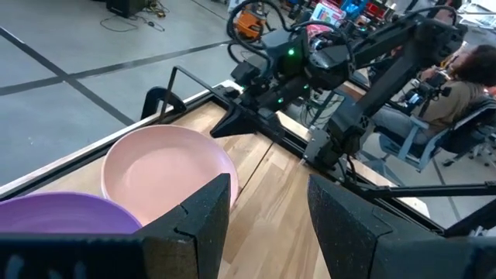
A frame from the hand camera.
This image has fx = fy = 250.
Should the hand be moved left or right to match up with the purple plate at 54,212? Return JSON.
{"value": "left"}
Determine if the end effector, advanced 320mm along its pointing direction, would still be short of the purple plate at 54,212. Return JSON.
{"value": false}
